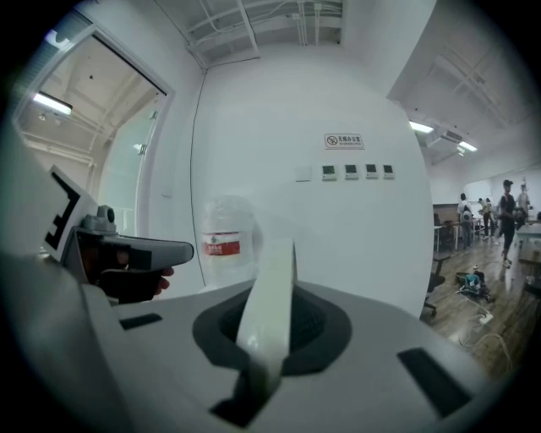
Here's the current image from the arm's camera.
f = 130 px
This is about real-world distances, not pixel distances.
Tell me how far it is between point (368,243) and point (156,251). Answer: Approximately 841 mm.
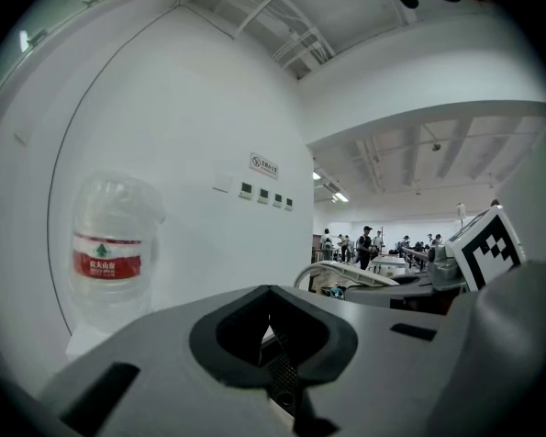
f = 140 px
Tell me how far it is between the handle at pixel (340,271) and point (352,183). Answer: Approximately 5862 mm.
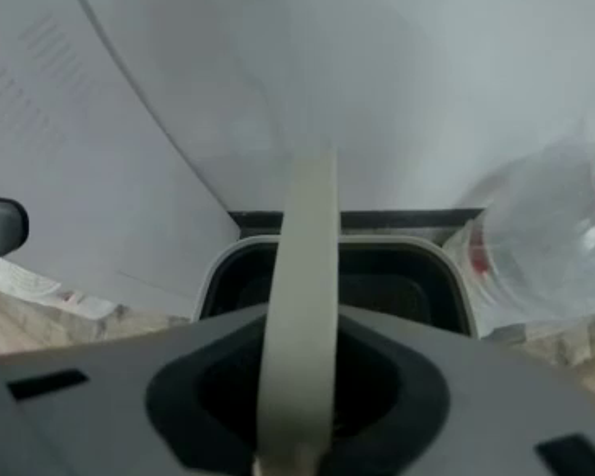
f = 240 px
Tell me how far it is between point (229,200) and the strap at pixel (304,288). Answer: Approximately 549 mm.
